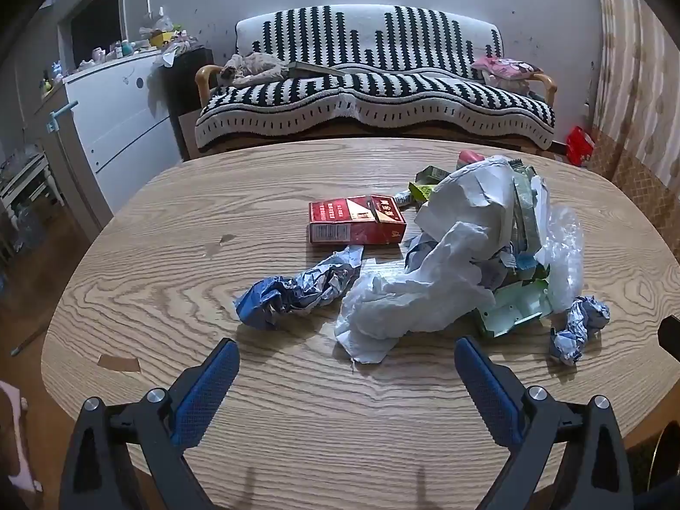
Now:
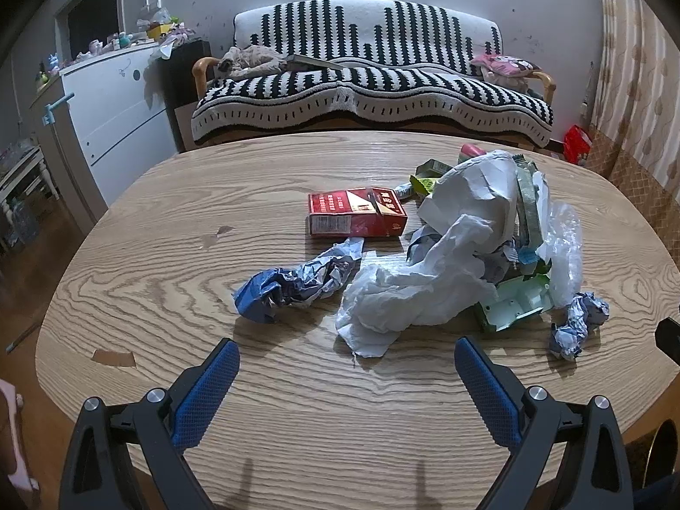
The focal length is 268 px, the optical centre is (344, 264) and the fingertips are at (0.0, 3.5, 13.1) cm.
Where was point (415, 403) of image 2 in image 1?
[414, 408]
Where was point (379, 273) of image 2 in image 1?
[375, 281]
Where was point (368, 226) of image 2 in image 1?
[367, 234]
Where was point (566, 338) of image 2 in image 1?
[565, 343]
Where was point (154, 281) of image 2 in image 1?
[159, 289]
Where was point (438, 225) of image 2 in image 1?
[435, 232]
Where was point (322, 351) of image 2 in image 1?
[322, 358]
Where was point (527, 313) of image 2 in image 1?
[526, 318]
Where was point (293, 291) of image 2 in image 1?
[293, 298]
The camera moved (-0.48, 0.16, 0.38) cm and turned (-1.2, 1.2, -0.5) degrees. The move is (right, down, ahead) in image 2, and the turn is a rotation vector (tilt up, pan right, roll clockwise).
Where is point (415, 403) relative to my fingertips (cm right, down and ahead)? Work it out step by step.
In image 1: (414, 408)
Lens distortion: too large to triangulate
Depth ≈ 15.3 cm
Right of the camera ≈ 4.7 cm
Down from the camera ≈ 9.1 cm
Offset = (right, down, depth) - fingertips = (4.7, 9.1, 15.3) - (0.0, 3.5, 13.1) = (4.7, 5.6, 2.2) cm
Between the fingers? no
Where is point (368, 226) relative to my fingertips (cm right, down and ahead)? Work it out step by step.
In image 1: (367, 234)
Lens distortion: small
Without the rotation = (367, 234) rotated by (1.2, -1.2, 0.5) degrees = (362, 229)
Parallax in x = 362 - 368 = -6 px, too small to triangulate
Depth ≈ 24.3 cm
Right of the camera = (x - centre x) × depth / focal length = (368 - 344) × 24.3 / 268 = 2.2 cm
Down from the camera = (y - centre y) × depth / focal length = (226 - 264) × 24.3 / 268 = -3.4 cm
Offset = (right, down, depth) - fingertips = (2.2, -3.4, 24.3) - (0.0, 3.5, 13.1) = (2.2, -6.9, 11.2) cm
Between the fingers? no
